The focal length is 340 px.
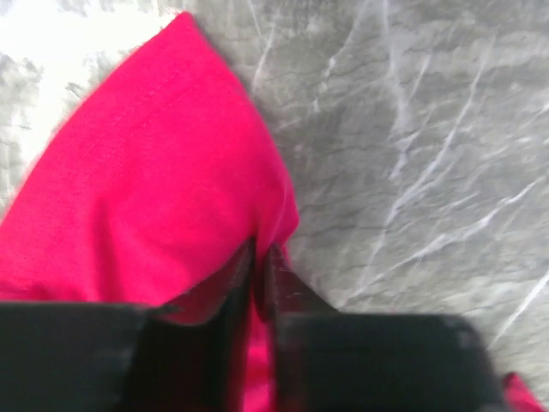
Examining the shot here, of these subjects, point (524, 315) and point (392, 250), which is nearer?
point (392, 250)

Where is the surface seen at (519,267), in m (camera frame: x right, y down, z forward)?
(0.133, 0.032, 0.179)

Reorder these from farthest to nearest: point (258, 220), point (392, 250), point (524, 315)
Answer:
point (524, 315) > point (392, 250) > point (258, 220)

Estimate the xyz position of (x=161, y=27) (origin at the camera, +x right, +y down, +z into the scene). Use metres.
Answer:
(-0.038, -0.062, 0.114)

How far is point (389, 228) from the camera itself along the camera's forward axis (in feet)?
0.52

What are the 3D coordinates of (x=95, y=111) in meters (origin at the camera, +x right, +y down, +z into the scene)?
(-0.064, -0.035, 0.121)

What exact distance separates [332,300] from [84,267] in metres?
0.12

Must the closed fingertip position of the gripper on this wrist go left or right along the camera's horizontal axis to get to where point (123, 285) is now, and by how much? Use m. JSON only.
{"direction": "left", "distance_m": 0.062}

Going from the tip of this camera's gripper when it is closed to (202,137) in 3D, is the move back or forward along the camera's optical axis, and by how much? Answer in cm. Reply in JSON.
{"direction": "back", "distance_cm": 2.1}

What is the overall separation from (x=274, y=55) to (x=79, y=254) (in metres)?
0.11

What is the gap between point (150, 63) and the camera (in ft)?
0.38

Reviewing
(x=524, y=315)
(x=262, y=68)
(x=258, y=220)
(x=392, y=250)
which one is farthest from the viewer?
(x=524, y=315)

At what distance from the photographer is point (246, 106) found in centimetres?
12.6

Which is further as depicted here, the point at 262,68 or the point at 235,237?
the point at 235,237

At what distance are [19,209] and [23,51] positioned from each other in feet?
0.20

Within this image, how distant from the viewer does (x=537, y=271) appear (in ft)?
0.60

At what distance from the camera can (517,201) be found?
0.16 metres

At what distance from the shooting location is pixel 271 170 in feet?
0.44

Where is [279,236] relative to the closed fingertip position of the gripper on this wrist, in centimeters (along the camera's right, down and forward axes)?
(0.9, -0.5, 0.0)

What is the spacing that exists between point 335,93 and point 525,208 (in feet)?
0.37

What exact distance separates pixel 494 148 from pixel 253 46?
112 millimetres

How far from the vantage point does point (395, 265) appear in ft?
0.56

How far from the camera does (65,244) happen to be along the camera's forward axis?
0.14 m

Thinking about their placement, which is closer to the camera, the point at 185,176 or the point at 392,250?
the point at 185,176

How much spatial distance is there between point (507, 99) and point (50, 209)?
0.630ft

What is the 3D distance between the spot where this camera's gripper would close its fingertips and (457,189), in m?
0.09

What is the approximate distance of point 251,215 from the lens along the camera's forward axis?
0.14m
